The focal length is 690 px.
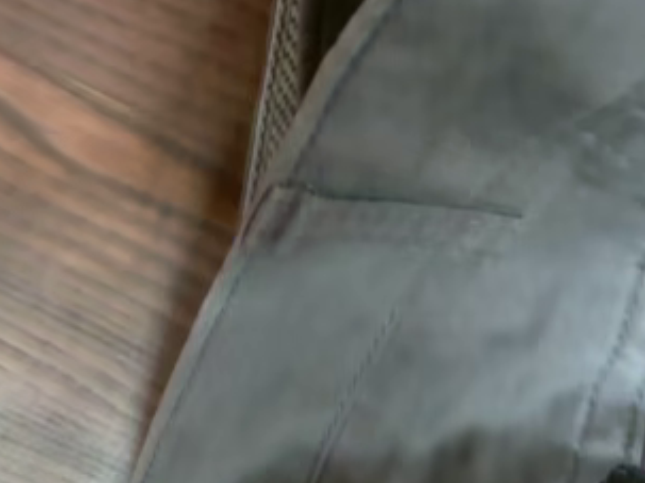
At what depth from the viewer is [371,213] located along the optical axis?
0.490 feet

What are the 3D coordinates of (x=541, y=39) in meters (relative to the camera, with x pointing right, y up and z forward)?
(0.043, 0.040, 0.142)

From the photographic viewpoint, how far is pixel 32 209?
140 millimetres

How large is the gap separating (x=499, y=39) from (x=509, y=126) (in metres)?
0.018

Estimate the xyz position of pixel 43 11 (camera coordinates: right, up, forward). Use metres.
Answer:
(-0.054, 0.045, 0.131)

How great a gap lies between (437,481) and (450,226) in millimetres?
62

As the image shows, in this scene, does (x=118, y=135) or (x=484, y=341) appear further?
(x=484, y=341)

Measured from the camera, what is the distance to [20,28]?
131 millimetres

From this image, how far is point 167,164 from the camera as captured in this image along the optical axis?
14.1cm

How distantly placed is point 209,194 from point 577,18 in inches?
3.23

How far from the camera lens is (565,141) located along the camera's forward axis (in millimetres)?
149

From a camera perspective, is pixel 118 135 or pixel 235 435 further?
pixel 235 435

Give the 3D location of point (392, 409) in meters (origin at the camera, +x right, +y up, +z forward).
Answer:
(0.016, -0.039, 0.162)

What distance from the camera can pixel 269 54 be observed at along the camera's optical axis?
0.137 m

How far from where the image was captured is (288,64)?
5.44 inches

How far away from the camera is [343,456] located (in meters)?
0.164

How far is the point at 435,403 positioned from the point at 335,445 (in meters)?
0.025

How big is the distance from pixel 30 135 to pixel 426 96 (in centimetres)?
8.1

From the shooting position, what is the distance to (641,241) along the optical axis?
0.157m

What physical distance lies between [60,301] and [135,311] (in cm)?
1.6
